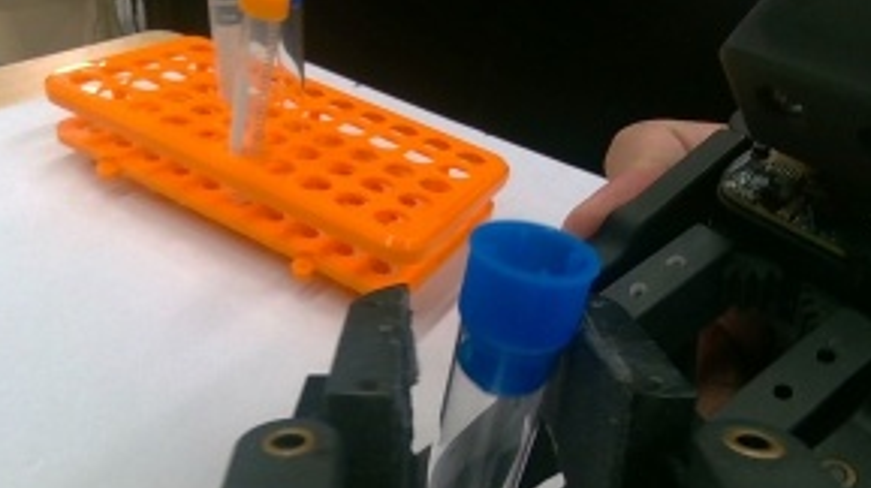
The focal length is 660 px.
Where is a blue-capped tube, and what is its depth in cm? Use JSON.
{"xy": [480, 447], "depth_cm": 10.4}
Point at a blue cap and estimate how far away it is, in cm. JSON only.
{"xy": [525, 344], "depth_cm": 9.0}
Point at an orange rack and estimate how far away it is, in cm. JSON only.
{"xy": [363, 197], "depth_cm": 31.8}
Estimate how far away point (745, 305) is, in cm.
13.9
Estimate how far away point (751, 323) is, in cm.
15.6
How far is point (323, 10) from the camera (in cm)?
121.8
